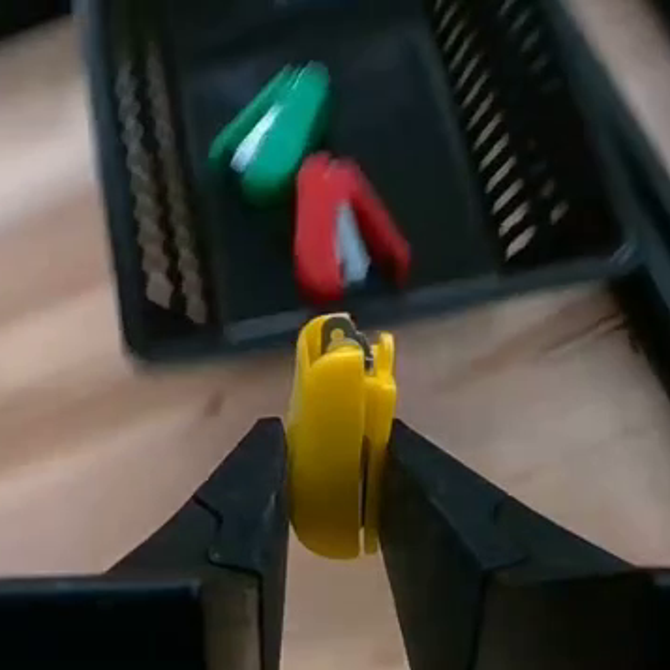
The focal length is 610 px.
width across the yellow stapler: 1.6 cm.
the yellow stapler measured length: 3.7 cm.
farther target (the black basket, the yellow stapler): The black basket.
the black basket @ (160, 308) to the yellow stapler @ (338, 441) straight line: 6.5 cm.
